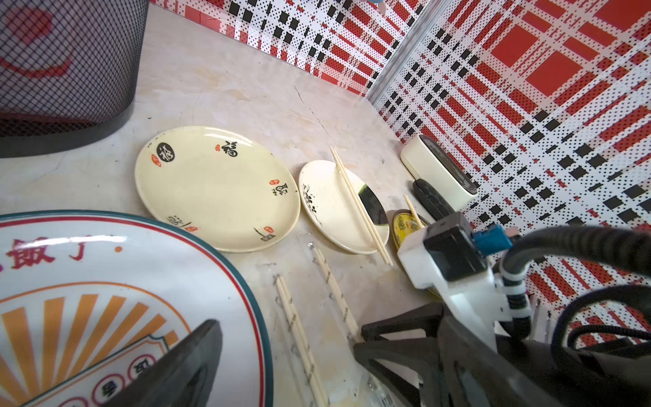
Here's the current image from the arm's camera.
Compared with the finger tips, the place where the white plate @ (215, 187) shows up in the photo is higher.
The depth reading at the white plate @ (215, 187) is 0.230m.
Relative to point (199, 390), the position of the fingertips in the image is higher.
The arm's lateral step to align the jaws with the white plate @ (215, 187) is 0.114m left.
